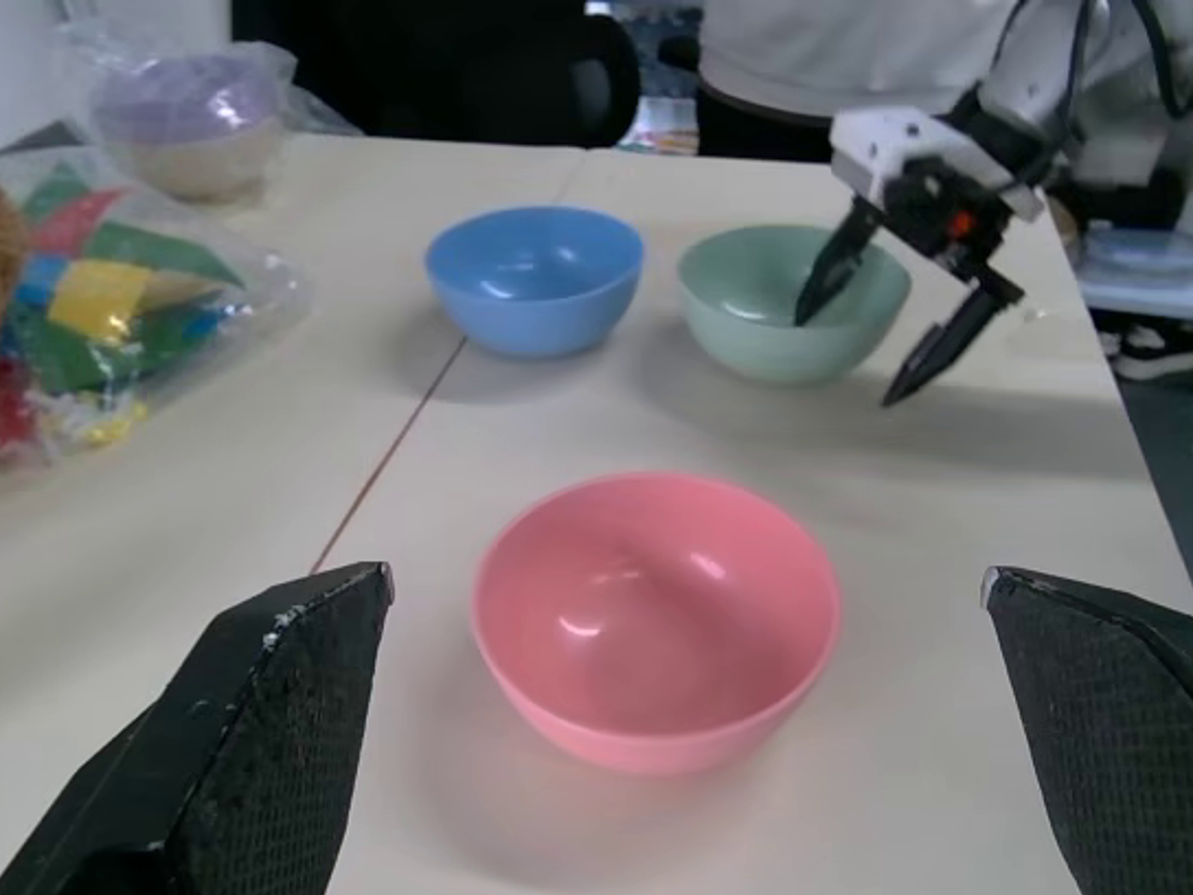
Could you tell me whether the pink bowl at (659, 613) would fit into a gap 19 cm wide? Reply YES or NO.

YES

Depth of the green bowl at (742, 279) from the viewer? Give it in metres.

I'd say 0.503 m.

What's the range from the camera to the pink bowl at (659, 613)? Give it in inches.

It's 13.3 in away.

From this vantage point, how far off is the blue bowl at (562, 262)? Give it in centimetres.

About 51.9 cm from the camera.

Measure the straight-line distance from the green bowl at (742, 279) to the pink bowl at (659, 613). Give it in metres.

0.250 m or so.

